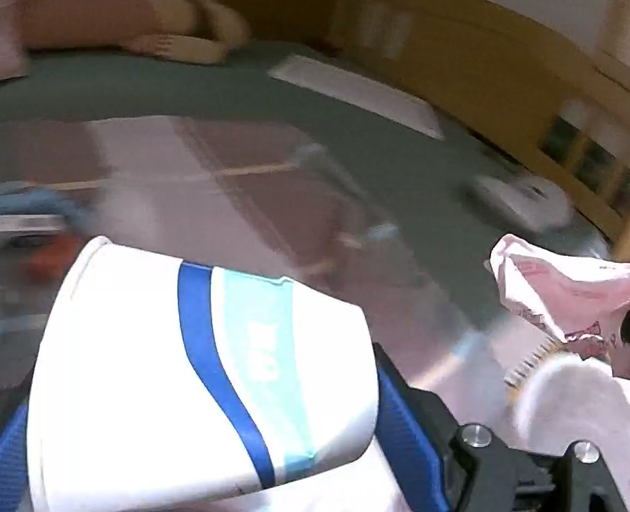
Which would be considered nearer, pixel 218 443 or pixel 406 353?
pixel 218 443

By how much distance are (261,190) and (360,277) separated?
0.191 metres

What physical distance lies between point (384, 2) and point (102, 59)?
116.6cm

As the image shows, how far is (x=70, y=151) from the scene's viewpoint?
499mm

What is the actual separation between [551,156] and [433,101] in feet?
1.603

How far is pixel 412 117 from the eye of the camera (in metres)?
1.205

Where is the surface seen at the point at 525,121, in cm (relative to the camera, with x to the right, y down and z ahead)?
(70.1, -40.9, 120.7)

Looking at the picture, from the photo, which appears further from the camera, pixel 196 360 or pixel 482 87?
pixel 482 87

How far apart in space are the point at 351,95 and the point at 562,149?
0.686 metres

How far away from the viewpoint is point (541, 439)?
0.426 m

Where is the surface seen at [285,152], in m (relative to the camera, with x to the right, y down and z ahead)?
(-0.044, -0.168, 0.679)

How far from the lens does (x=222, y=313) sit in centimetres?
10.5

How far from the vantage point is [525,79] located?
3.820ft

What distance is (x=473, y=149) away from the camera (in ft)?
3.922

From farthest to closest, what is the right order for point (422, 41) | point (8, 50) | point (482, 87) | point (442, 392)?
point (422, 41) → point (482, 87) → point (8, 50) → point (442, 392)

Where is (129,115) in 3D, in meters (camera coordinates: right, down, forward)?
(-0.306, -0.240, 0.643)

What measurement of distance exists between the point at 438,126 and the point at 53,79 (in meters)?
1.056

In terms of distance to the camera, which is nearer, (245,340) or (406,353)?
(245,340)

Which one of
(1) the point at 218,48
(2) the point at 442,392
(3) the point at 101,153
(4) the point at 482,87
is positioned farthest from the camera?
(4) the point at 482,87

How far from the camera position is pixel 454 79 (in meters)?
1.361

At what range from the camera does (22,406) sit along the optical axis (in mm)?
72

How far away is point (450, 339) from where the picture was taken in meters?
0.462

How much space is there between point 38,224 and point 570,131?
1.345 m
